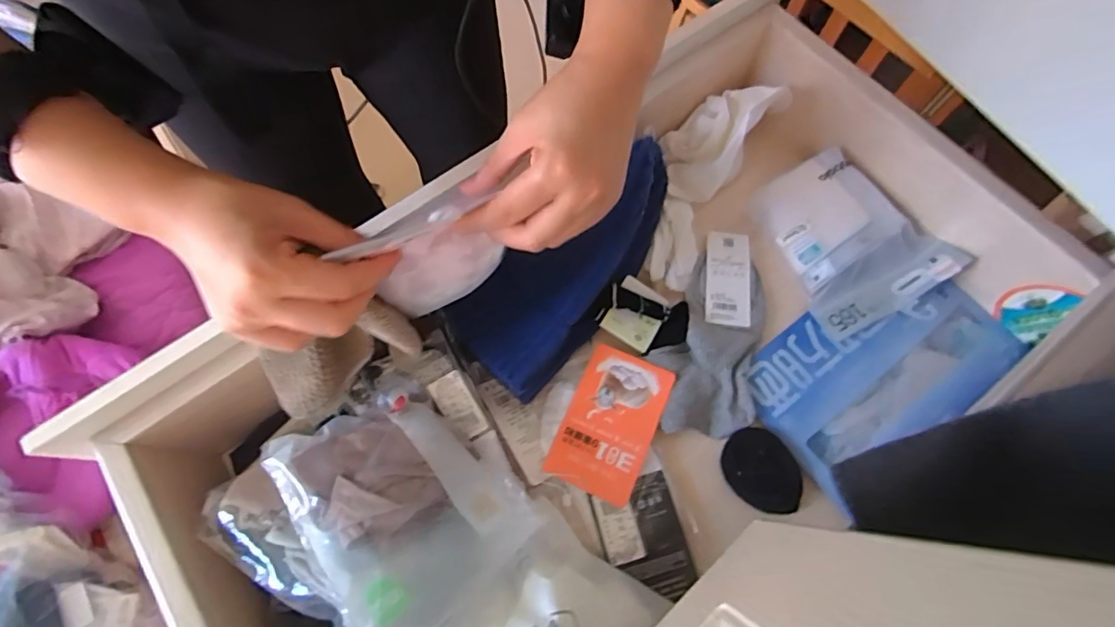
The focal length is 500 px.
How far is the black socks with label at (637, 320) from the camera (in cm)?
48.4
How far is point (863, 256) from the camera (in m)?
0.475
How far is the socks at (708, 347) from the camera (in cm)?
49.0
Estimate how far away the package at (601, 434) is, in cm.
45.6
